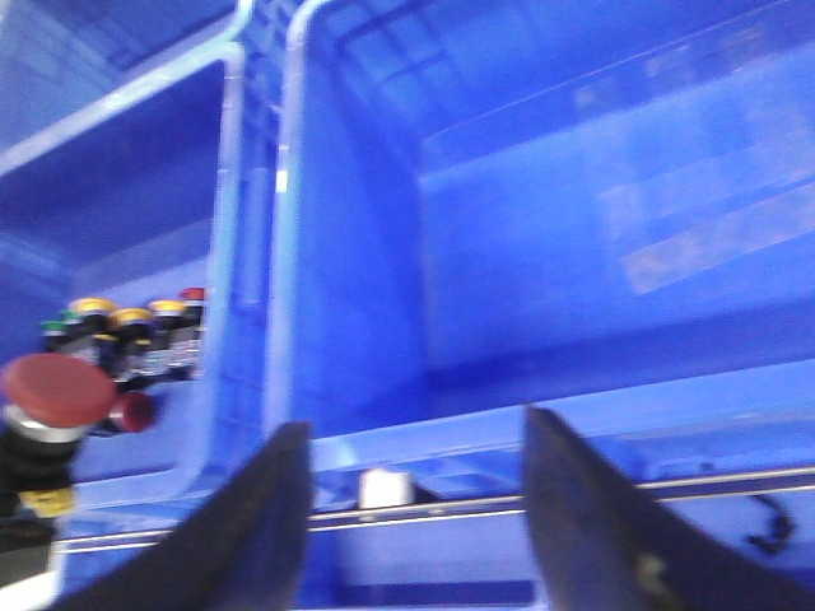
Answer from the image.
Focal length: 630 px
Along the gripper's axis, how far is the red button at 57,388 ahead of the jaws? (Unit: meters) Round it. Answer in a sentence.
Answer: Depth-wise, along the approach, the red button at 57,388 lies in front of the fingers by 0.10 metres.
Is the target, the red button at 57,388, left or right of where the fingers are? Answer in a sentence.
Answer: Horizontally, the red button at 57,388 is offset from the gripper to the left.
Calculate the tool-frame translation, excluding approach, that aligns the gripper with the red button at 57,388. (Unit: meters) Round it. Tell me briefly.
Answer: Move the gripper 0.13 metres left and 0.04 metres down.
